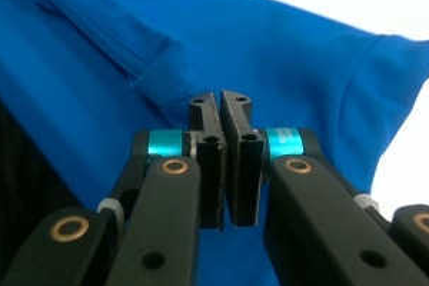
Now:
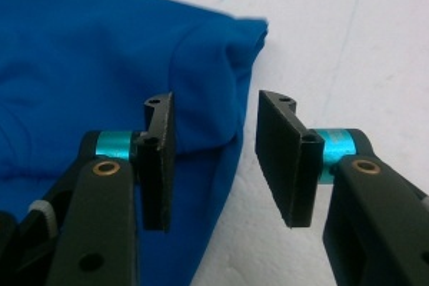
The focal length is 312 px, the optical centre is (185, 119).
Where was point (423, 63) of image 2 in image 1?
out of view
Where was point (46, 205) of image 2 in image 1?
on the gripper
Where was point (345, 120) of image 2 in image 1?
out of view
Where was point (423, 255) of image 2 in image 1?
on the gripper
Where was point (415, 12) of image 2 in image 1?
out of view
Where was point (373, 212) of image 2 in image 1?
on the gripper
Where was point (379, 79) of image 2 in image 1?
out of view
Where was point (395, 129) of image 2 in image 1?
out of view
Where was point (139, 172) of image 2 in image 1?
on the gripper
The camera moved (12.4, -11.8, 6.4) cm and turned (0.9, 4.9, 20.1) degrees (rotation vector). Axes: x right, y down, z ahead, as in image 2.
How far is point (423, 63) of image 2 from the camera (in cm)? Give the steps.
In image 1: out of view, so can't triangulate
Estimated depth: about 15.6 cm
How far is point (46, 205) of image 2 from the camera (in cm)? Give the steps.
In image 1: it moves with the camera, so can't triangulate
Estimated depth: about 6.5 cm
